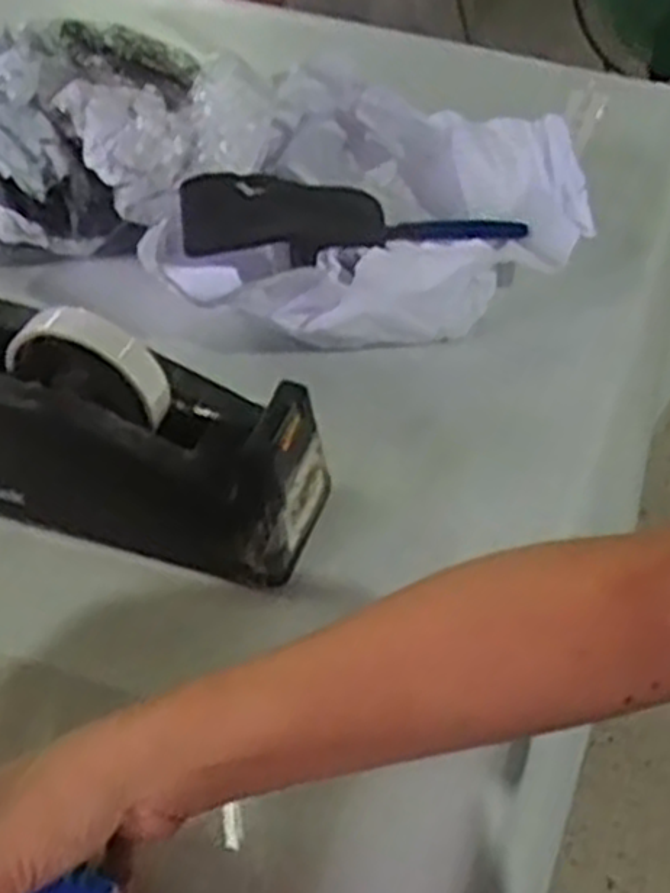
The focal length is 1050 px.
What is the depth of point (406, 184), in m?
0.65
